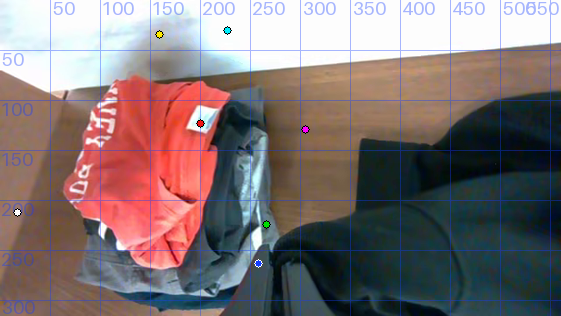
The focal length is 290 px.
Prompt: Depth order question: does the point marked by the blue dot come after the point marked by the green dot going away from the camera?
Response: No

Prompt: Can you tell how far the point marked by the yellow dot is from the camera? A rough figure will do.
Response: 41 cm

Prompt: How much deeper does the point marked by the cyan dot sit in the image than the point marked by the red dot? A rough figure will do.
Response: 6 cm

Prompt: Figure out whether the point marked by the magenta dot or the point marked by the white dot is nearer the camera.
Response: The point marked by the magenta dot

